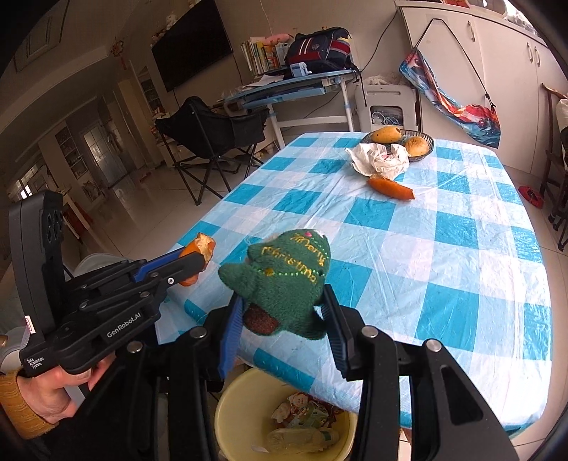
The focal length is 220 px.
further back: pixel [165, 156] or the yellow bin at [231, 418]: pixel [165, 156]
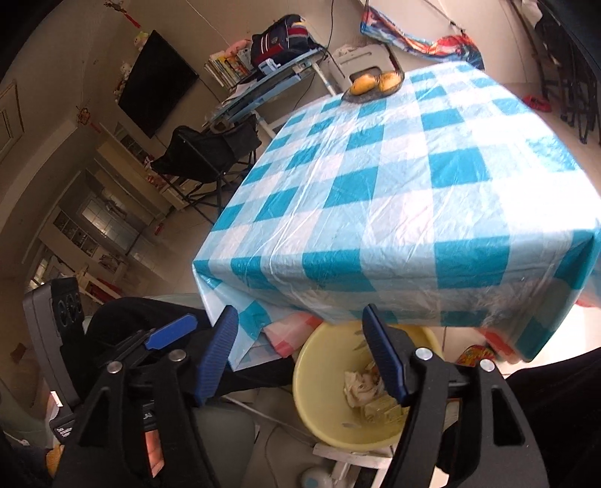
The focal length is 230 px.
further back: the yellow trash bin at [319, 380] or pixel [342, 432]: the yellow trash bin at [319, 380]
